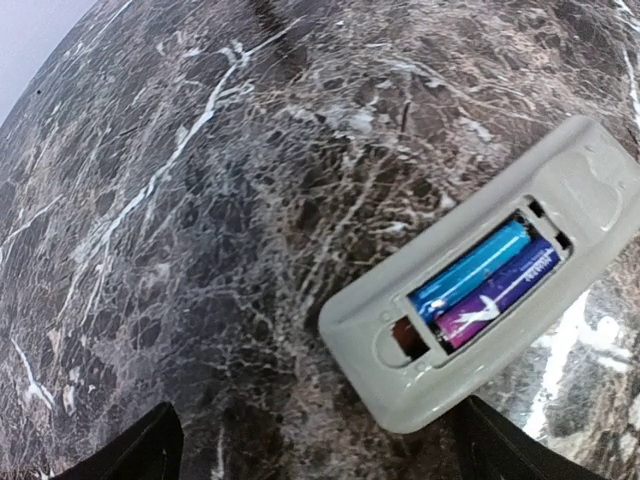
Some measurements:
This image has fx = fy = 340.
What's the z-distance of the spot at pixel (174,225) from the camera?
A) 3.3 cm
B) 15.1 cm
C) 7.1 cm
B)
Estimate the camera's range to the white oblong plastic remote control near (560,201).
A) 8.6 cm
B) 13.2 cm
C) 5.6 cm
A)
distance camera the spot at pixel (394,17)
A) 34.8 cm
B) 16.0 cm
C) 7.4 cm
D) 75.7 cm
B)
the spot at pixel (143,361) or the spot at pixel (389,355) nearer to camera
A) the spot at pixel (389,355)
B) the spot at pixel (143,361)
A)
From the camera, how far is the spot at pixel (192,171)?
A) 15.9 cm
B) 7.7 cm
A)
